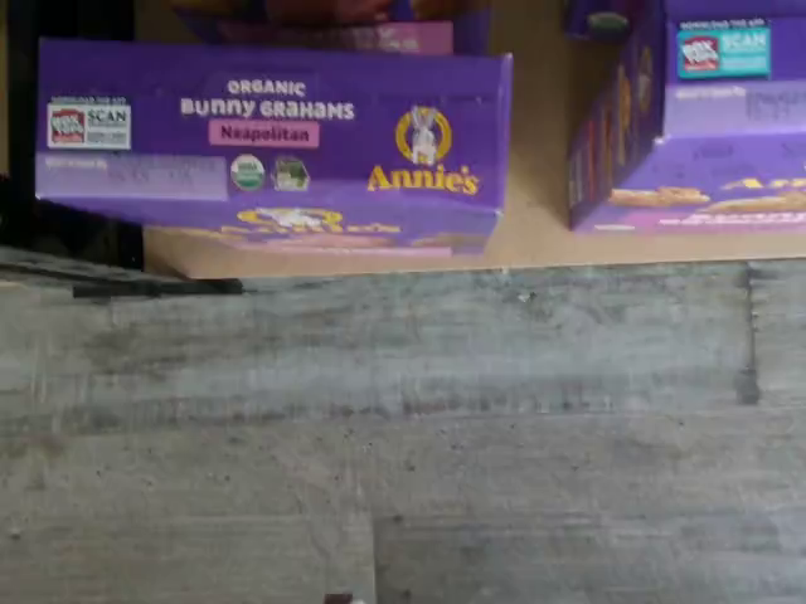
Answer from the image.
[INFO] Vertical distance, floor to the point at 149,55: 10.9 in.
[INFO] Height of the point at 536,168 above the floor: 2.9 in.
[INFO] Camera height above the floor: 19.1 in.
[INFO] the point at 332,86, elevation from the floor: 10.9 in.
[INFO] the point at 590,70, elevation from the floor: 3.0 in.
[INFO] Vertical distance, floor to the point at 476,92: 10.8 in.
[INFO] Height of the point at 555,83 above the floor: 3.0 in.
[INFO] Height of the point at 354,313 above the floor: 0.0 in.
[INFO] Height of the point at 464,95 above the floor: 10.8 in.
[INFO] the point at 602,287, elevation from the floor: 0.0 in.
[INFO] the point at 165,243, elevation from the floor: 3.0 in.
